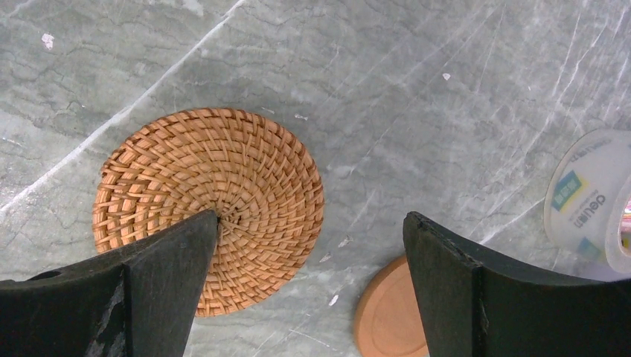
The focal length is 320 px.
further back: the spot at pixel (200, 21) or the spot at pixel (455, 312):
the spot at pixel (200, 21)
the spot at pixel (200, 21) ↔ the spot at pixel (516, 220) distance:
258 mm
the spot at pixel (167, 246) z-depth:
103 mm
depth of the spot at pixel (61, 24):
119 mm
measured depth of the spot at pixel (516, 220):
255 mm
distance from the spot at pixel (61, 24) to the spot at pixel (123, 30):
20 mm
